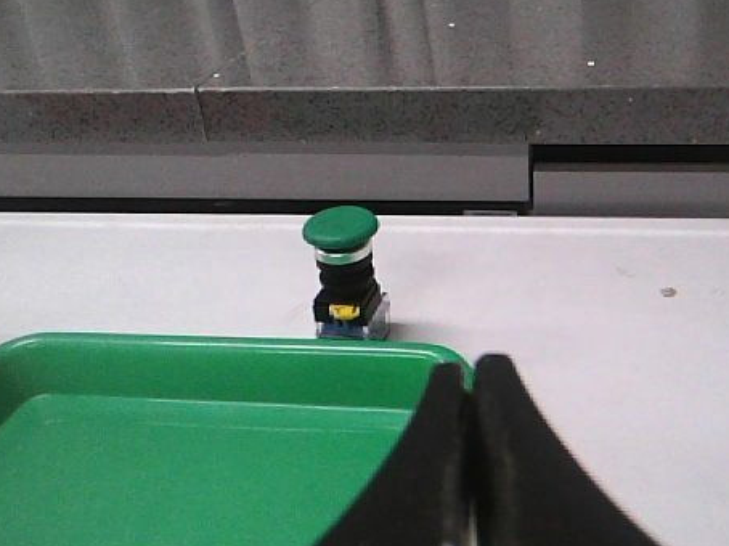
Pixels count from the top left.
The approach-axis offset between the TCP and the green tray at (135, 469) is 19.3 cm.
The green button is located 28.6 cm from the end effector's fingertips.
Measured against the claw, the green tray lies left.
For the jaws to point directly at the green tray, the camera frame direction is down.
